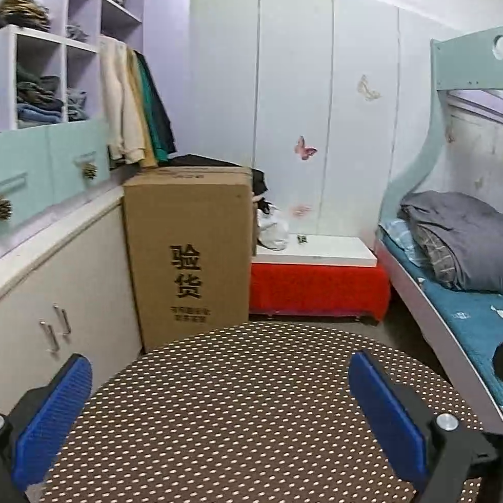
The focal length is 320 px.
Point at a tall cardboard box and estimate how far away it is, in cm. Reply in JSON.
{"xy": [188, 218], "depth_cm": 104.7}
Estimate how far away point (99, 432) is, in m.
0.330
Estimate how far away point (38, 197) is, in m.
0.736
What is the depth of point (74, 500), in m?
0.238
